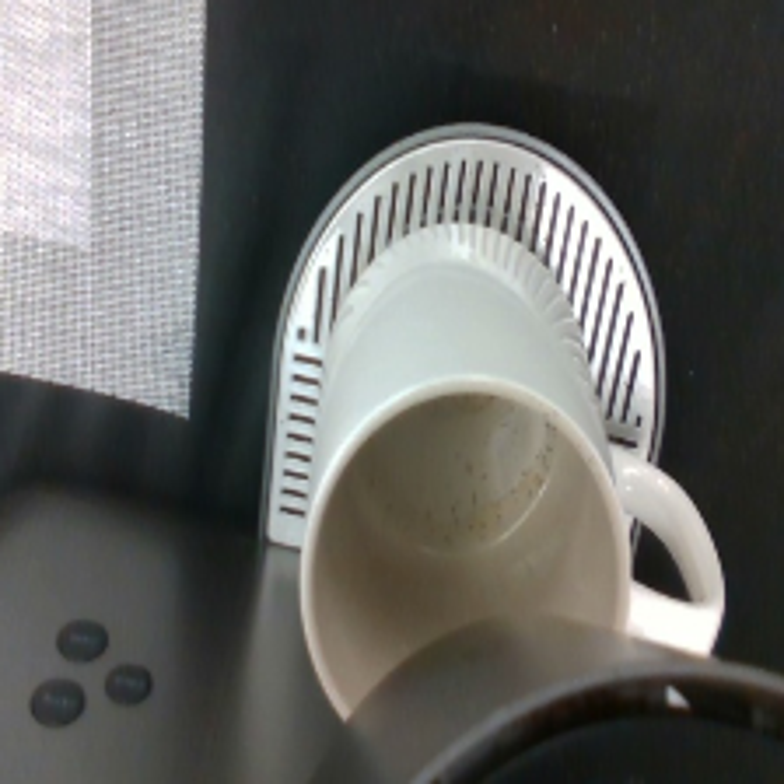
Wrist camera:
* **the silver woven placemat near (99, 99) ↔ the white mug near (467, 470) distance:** 17 centimetres.
